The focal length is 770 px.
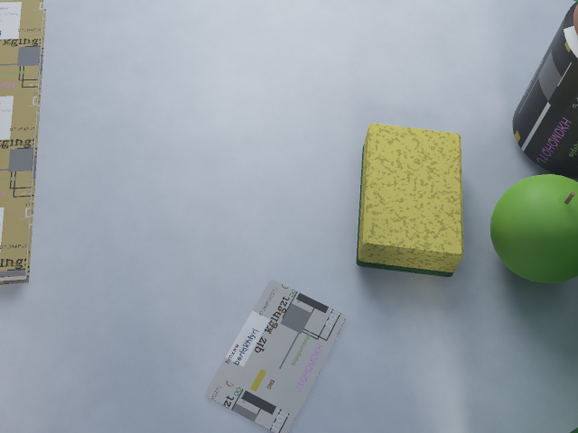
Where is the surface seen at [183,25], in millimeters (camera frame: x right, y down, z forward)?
(-82, -148, 599)

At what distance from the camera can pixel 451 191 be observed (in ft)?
1.652

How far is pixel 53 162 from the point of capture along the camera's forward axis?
0.526m

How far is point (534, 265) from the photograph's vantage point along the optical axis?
1.541 ft

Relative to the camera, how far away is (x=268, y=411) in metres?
0.450

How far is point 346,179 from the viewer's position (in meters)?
0.537

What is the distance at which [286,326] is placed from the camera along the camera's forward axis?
47.8 centimetres

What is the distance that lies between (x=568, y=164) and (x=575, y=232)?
0.090 m

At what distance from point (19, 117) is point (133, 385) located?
20.7 cm

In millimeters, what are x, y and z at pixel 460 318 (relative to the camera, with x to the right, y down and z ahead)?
(108, 65, 490)

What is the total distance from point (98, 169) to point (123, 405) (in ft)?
0.546

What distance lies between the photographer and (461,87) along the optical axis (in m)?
0.588

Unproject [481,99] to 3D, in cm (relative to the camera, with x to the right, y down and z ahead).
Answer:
(14.5, -8.8, 58.3)

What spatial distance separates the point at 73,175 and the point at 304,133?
6.44 inches

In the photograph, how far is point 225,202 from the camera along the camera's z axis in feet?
1.708

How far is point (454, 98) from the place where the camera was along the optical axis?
58.2 cm
